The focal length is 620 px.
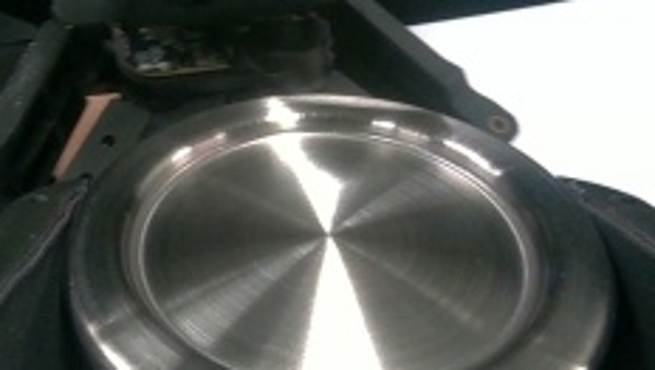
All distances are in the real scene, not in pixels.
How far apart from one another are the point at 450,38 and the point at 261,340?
0.452 m

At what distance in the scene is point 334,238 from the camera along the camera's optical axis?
79 millimetres

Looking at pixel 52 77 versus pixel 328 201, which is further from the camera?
pixel 52 77

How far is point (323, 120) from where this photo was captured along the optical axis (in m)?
0.093

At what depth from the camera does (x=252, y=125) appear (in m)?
0.091

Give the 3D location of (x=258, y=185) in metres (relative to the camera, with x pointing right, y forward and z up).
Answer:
(-0.010, 0.084, 0.000)

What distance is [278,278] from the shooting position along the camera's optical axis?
7.4cm

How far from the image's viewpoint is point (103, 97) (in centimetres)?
14.1

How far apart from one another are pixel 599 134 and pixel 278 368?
367mm

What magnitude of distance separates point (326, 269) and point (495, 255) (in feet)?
0.070

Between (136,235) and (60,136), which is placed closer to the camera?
(136,235)

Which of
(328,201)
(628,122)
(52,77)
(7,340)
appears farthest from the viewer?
(628,122)

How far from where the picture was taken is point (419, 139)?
0.091m

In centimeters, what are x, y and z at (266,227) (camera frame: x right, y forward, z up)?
(-0.8, 7.9, -0.5)

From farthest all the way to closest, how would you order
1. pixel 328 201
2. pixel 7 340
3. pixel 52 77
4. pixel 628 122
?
pixel 628 122 > pixel 52 77 > pixel 328 201 > pixel 7 340

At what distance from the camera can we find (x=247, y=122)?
9.1 cm

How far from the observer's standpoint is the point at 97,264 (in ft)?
0.235

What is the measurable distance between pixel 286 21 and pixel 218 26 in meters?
0.015

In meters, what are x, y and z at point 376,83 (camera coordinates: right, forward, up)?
(0.012, 0.153, 0.025)

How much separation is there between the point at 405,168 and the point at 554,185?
0.067 feet

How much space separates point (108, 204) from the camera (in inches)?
3.08

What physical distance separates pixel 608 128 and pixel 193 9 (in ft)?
1.100

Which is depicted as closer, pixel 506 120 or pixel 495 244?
pixel 495 244
